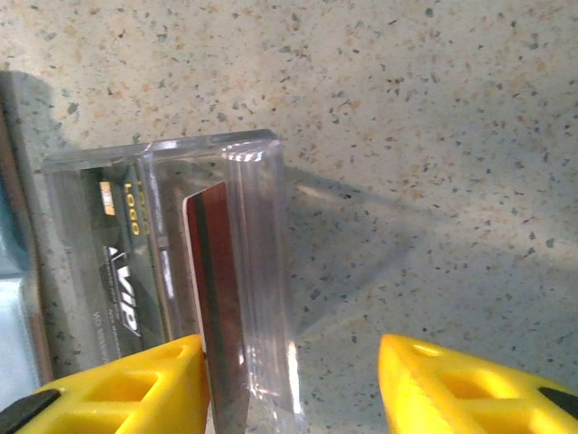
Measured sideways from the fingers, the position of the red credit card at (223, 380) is 19 millimetres to the left.
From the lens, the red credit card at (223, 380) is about 95 millimetres away.
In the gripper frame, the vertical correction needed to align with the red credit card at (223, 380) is 8 millimetres down.
